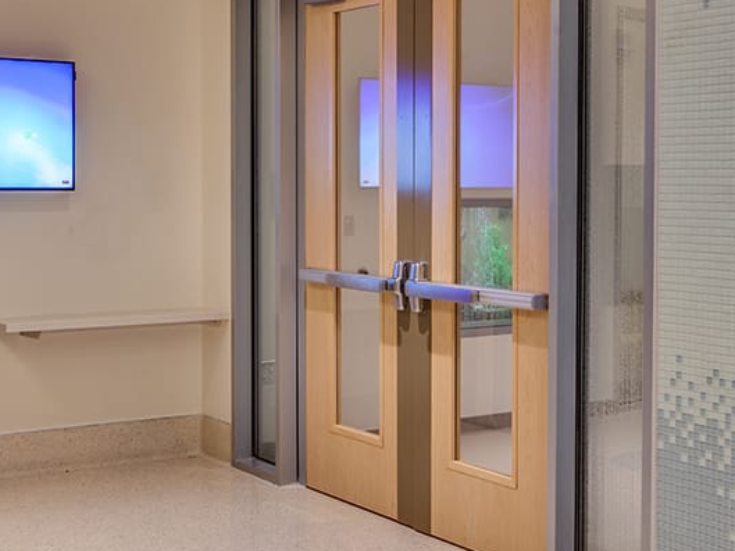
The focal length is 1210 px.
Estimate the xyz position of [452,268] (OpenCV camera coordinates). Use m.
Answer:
(0.32, -0.03, 4.60)

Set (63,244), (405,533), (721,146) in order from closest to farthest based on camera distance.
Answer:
(721,146)
(405,533)
(63,244)

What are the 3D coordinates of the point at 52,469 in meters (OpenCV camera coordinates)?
(-1.50, 0.93, 5.90)

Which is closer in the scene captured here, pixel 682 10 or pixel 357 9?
pixel 682 10

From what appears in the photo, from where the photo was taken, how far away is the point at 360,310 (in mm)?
5194

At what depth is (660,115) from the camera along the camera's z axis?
355cm

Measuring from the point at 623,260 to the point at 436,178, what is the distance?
1014 mm

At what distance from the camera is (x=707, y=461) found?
3451 mm

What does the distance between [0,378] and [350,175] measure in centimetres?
197

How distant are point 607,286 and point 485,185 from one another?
0.71 m

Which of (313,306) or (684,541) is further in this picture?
(313,306)

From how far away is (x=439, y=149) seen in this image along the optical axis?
4.61 m

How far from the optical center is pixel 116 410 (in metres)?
6.09

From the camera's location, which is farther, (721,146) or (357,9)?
(357,9)

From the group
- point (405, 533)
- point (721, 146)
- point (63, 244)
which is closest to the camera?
point (721, 146)

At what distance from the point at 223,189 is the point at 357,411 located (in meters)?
1.45

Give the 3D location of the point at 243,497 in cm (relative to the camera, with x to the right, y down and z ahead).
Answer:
(-54, 98, 541)

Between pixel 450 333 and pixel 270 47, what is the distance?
6.24 ft

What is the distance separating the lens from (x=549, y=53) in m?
4.05

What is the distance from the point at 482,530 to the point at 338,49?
7.01 feet

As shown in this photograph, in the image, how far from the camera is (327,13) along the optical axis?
17.3ft

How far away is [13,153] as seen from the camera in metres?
5.59

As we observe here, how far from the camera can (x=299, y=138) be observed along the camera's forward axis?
5533mm
